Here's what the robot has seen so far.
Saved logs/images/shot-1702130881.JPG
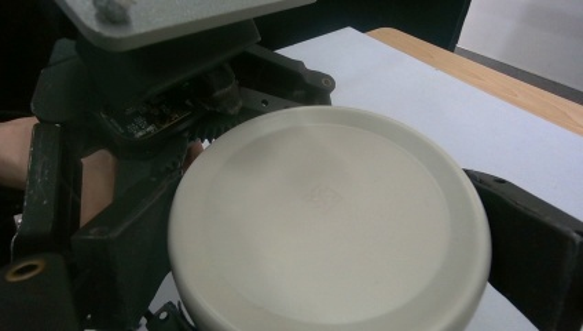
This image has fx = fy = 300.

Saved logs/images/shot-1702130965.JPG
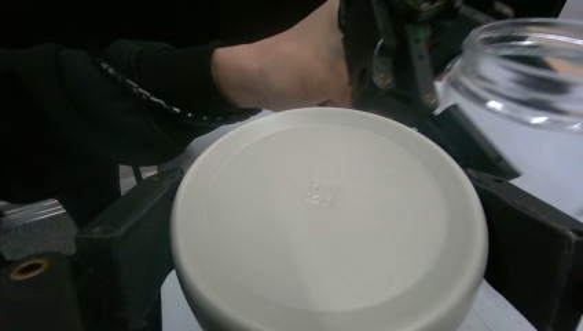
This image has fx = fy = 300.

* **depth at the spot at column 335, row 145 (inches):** 3.5
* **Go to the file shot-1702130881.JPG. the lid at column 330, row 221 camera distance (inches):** 2.9
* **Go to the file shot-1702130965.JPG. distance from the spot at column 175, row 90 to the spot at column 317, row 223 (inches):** 8.1
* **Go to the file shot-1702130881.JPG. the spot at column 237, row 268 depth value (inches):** 2.5
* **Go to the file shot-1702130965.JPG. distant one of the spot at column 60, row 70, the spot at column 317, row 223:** spot at column 60, row 70
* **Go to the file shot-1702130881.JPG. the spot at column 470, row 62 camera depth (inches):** 18.5
